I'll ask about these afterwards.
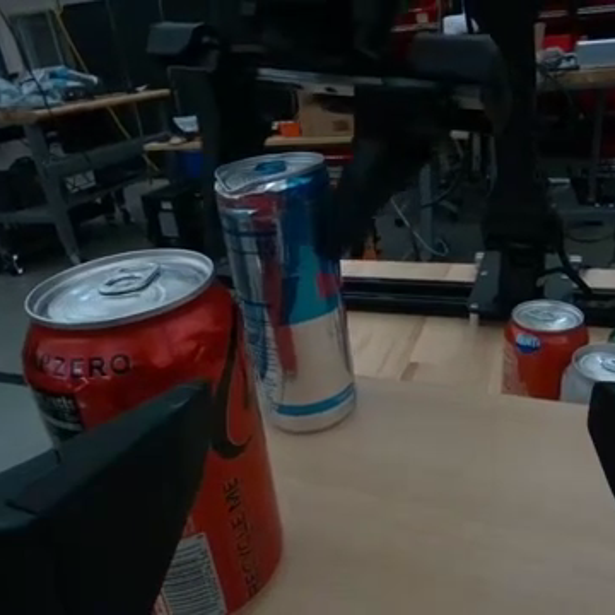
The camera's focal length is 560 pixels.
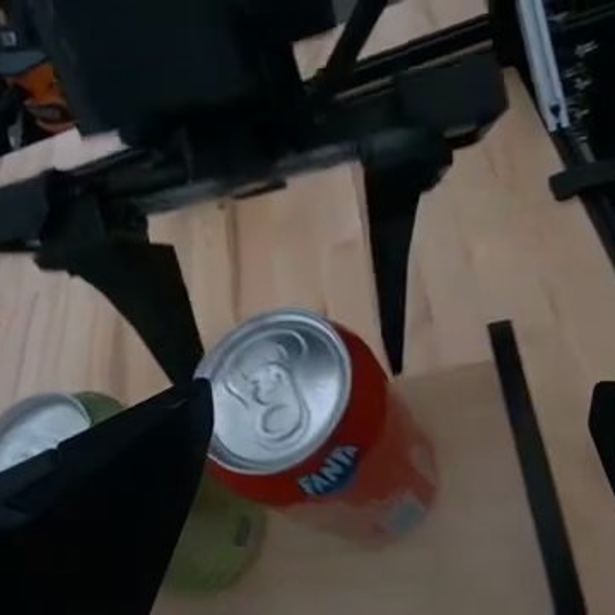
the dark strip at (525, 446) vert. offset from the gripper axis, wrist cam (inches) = 3 down
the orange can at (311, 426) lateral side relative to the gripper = left
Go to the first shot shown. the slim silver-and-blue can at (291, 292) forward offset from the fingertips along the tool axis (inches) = 6
